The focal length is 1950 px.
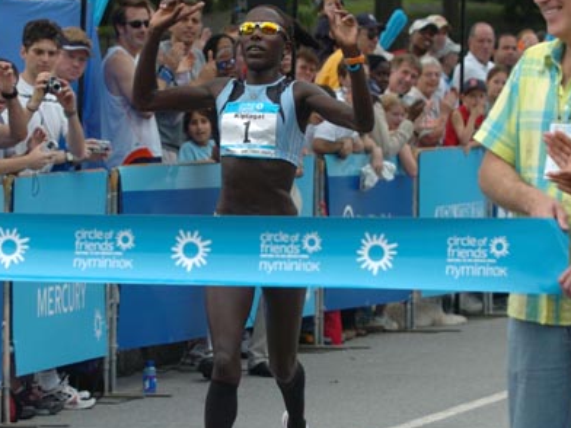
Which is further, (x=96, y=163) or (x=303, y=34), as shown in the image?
(x=96, y=163)

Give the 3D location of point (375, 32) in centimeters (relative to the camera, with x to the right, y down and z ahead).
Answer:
(78, -159, 1707)

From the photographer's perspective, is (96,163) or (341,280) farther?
(96,163)

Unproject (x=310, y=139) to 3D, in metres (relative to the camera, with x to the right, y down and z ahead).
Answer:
(0.19, -0.57, 14.85)

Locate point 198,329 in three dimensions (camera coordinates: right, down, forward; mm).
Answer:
(-606, 810, 13618)

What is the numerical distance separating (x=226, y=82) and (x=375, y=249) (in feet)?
4.67

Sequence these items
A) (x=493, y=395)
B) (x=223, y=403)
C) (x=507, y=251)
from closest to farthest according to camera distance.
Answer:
(x=507, y=251) < (x=223, y=403) < (x=493, y=395)

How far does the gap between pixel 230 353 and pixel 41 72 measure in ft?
15.6

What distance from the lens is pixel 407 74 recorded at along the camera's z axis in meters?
16.4

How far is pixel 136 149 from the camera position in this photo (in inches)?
527

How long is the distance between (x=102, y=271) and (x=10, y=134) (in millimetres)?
3771

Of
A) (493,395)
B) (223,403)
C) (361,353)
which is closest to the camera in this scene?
(223,403)

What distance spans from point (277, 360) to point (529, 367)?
2.74 meters

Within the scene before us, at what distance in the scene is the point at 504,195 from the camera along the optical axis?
5928 millimetres

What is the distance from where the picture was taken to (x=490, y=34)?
20708mm

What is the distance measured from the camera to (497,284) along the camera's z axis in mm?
6624

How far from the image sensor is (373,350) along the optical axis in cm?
1468

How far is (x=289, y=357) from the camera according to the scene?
851 cm

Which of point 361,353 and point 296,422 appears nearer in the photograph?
point 296,422

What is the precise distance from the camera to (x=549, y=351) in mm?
5868

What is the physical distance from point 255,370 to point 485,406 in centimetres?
221

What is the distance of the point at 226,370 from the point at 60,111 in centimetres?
479

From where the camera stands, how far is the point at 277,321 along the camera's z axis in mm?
8455
